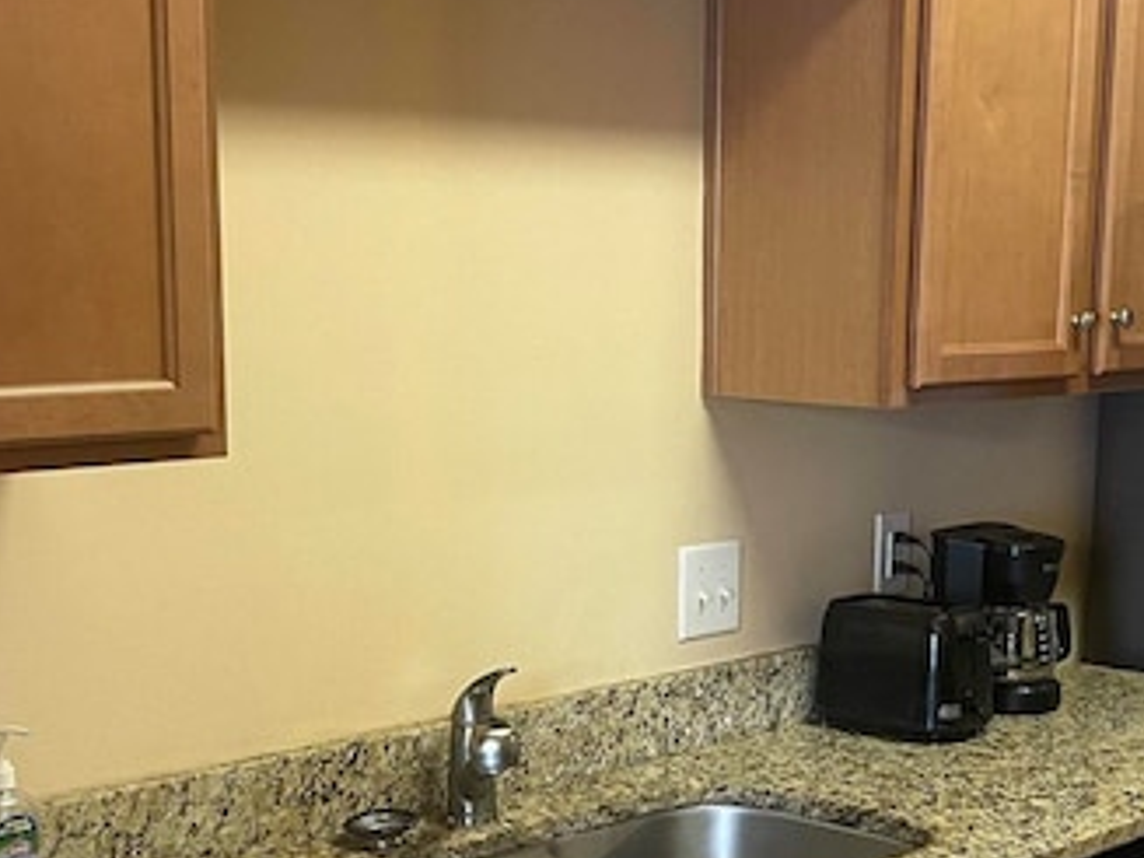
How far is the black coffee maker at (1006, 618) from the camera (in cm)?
315.6
